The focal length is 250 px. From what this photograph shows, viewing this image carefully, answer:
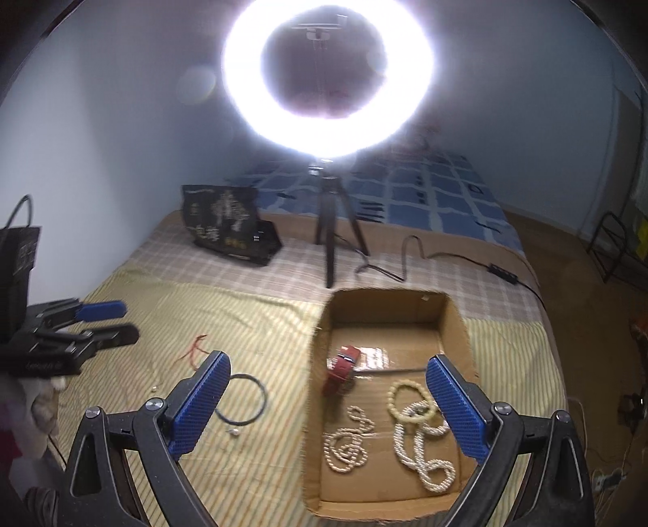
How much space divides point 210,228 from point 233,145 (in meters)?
0.59

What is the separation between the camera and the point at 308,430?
0.20 meters

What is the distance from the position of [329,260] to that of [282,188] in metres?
0.47

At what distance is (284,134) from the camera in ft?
1.00

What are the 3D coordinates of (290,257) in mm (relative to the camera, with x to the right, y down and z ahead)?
(-71, -48, 484)

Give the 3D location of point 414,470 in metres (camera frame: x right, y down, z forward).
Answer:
(0.095, 0.201, 0.198)

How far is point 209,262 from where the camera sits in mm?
483

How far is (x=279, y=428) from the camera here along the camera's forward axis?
0.822 ft

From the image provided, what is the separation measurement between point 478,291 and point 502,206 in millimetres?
1477

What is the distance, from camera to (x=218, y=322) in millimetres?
369

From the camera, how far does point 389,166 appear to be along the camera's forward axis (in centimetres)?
92.6

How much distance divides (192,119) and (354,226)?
672 millimetres

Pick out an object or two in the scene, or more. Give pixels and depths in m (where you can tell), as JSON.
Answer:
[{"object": "cream bead bracelet", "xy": [409, 399]}, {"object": "tripod", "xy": [330, 239], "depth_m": 0.402}, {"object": "cardboard box", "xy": [458, 328], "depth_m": 0.278}, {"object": "red watch", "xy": [342, 367], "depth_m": 0.244}, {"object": "red string", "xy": [195, 345]}]

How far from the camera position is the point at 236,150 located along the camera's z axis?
2.838 feet

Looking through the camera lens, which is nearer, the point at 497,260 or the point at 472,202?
the point at 497,260

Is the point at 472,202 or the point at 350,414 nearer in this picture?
the point at 350,414

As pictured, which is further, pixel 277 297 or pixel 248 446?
pixel 277 297

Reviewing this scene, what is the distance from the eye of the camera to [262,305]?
15.37 inches
